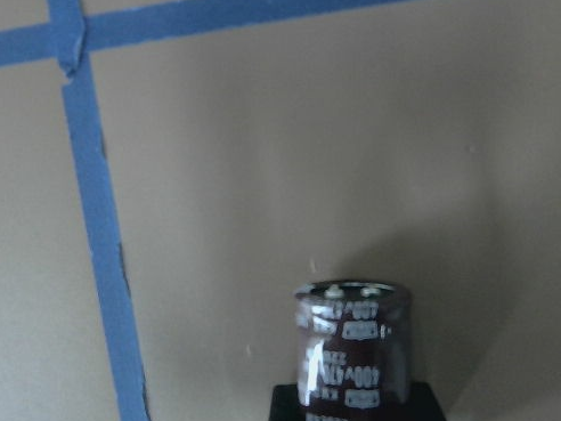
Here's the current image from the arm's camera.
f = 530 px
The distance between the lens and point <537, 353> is 14.4 cm.
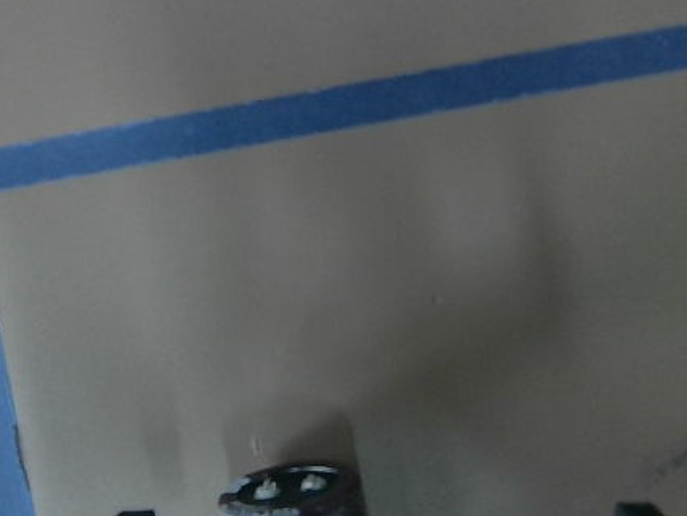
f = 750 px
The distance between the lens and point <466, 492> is 17.2 cm.
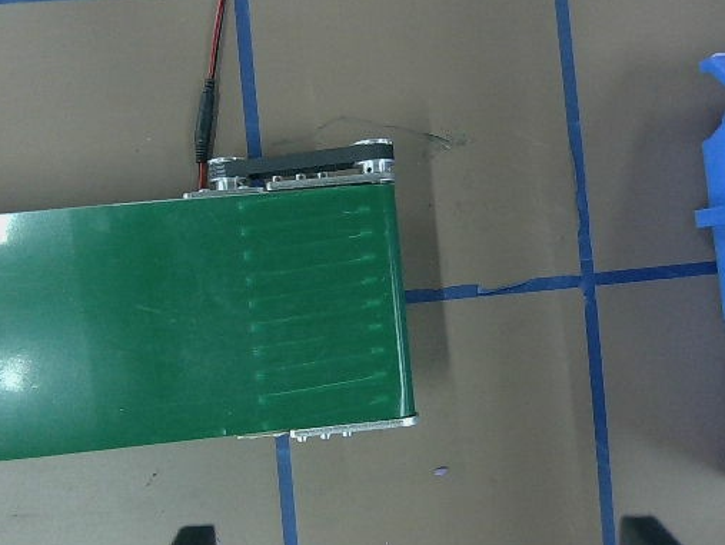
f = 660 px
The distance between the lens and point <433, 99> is 48.5 cm.
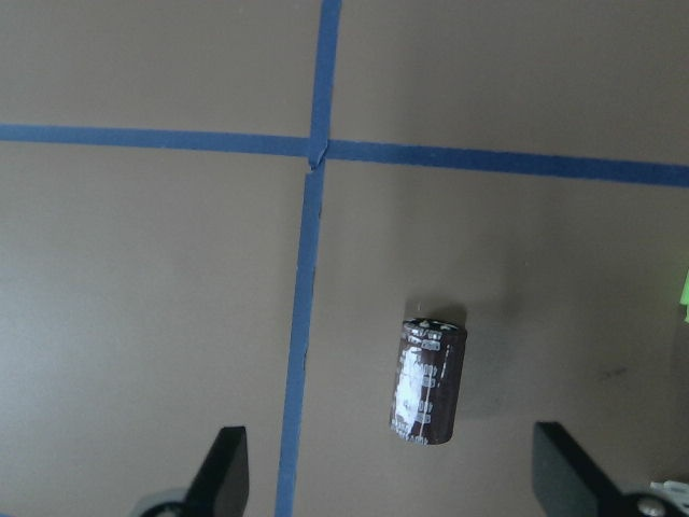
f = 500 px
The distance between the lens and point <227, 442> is 13.6 cm.
